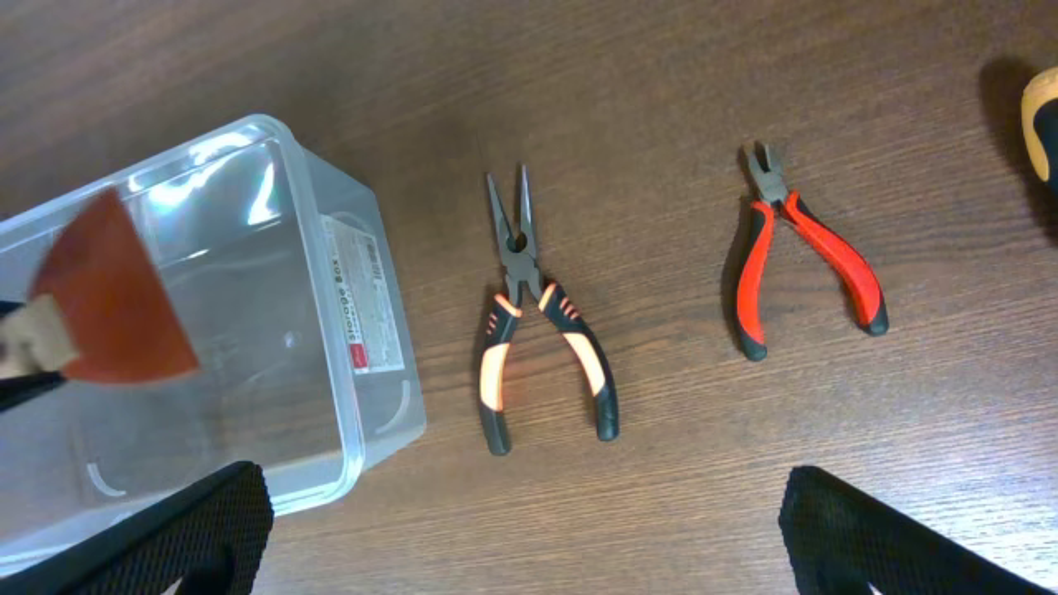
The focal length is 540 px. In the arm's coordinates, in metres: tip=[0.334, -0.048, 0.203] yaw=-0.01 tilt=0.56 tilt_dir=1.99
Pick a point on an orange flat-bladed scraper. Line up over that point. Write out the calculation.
Orange flat-bladed scraper: at (93, 329)
Where the gripper would land: (622, 387)
Gap right in the image ≈ -0.245 m
Gap up in the image ≈ 0.030 m
Image right, in the arm's axes = (cos(yaw), sin(yaw)) = (cos(-0.01), sin(-0.01)) = (1.000, -0.010)
Image up, in the arm's axes = (-sin(yaw), cos(yaw)) = (0.010, 1.000)
Move = gap right × image right + gap up × image up = -0.245 × (1.000, -0.010) + 0.030 × (0.010, 1.000) = (-0.245, 0.032) m
Target = tip + move = (0.334, -0.048) + (-0.245, 0.032) = (0.089, -0.016) m
Distance to move = √((-0.245)² + 0.032²) = 0.247 m
Lined up already (within 0.02 m)? 0.247 ≥ 0.02, so no
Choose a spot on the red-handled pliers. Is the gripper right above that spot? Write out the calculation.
Red-handled pliers: at (781, 199)
Where the gripper would land: (622, 387)
Gap right in the image ≈ 0.083 m
Gap up in the image ≈ 0.100 m
Image right, in the arm's axes = (cos(yaw), sin(yaw)) = (cos(-0.01), sin(-0.01)) = (1.000, -0.010)
Image up, in the arm's axes = (-sin(yaw), cos(yaw)) = (0.010, 1.000)
Move = gap right × image right + gap up × image up = 0.083 × (1.000, -0.010) + 0.100 × (0.010, 1.000) = (0.084, 0.099) m
Target = tip + move = (0.334, -0.048) + (0.084, 0.099) = (0.418, 0.051) m
Distance to move = √(0.084² + 0.099²) = 0.130 m
Lined up (within 0.02 m)? 0.130 ≥ 0.02, so no
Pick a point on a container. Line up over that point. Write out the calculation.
Container: at (258, 223)
Where the gripper would land: (622, 387)
Gap right in the image ≈ -0.243 m
Gap up in the image ≈ 0.104 m
Image right, in the arm's axes = (cos(yaw), sin(yaw)) = (cos(-0.01), sin(-0.01)) = (1.000, -0.010)
Image up, in the arm's axes = (-sin(yaw), cos(yaw)) = (0.010, 1.000)
Move = gap right × image right + gap up × image up = -0.243 × (1.000, -0.010) + 0.104 × (0.010, 1.000) = (-0.242, 0.106) m
Target = tip + move = (0.334, -0.048) + (-0.242, 0.106) = (0.092, 0.058) m
Distance to move = √((-0.242)² + 0.106²) = 0.264 m
Lined up already (within 0.02 m)? 0.264 ≥ 0.02, so no
